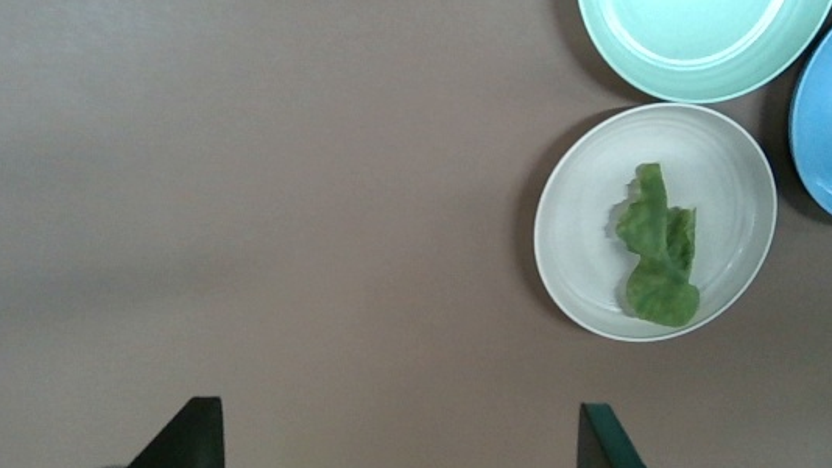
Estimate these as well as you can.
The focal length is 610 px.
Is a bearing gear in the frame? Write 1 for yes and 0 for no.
0
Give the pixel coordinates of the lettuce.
[661, 267]
